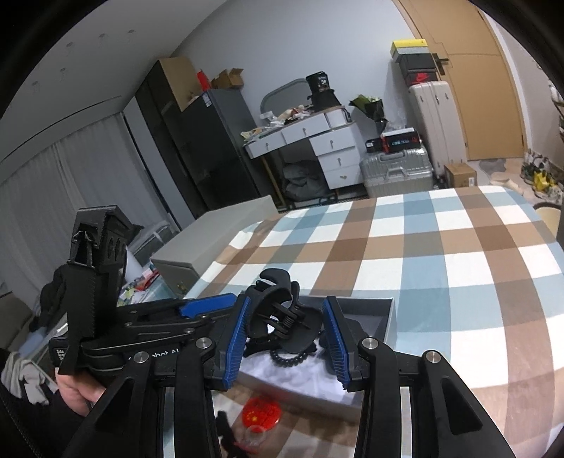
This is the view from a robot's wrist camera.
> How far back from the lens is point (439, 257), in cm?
It's 24.7 centimetres away.
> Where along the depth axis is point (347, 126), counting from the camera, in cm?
Its depth is about 138.7 centimetres.
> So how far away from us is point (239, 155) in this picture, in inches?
Estimated at 73.9 inches.
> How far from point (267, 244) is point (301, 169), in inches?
Best guess: 63.9 inches.
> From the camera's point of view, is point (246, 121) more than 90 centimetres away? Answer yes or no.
yes
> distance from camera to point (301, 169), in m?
Maybe 1.955 metres.
